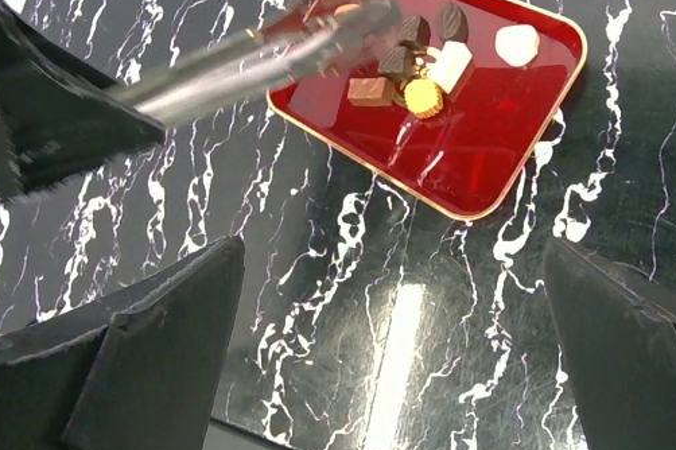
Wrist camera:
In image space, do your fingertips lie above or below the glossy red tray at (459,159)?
Below
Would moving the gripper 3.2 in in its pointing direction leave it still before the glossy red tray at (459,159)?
Yep
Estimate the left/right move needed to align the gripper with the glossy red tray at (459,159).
Right by 2.0 in
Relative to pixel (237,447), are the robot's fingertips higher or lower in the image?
Higher
